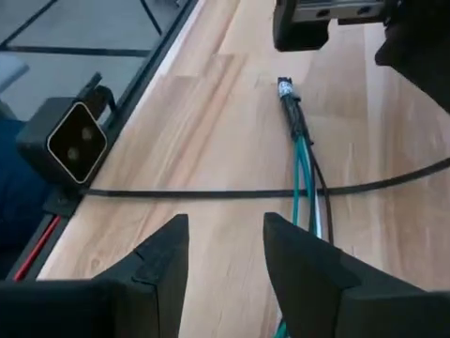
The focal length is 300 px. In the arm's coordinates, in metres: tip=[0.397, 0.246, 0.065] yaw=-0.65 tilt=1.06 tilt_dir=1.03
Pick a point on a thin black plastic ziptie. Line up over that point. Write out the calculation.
Thin black plastic ziptie: pixel (386, 183)
Spot straight below the gripper: (241, 286)
Error right in the image: about 0.094 m
Error up in the image: about 0.056 m
Image right, in the arm's axes = (cos(yaw), sin(yaw)) = (cos(-0.65), sin(-0.65)) = (0.796, -0.605)
Image up, in the arm's axes = (-sin(yaw), cos(yaw)) = (0.605, 0.796)
Move = error right * image right + error up * image up = 0.094 * (0.796, -0.605) + 0.056 * (0.605, 0.796) = (0.109, -0.012) m
Goal = tip + move = (0.397, 0.246) + (0.109, -0.012) = (0.506, 0.234) m
Length of the move = sqrt(0.109^2 + (-0.012)^2) = 0.110 m
Lined up before the move (within 0.02 m)? 0.110 >= 0.02, so no
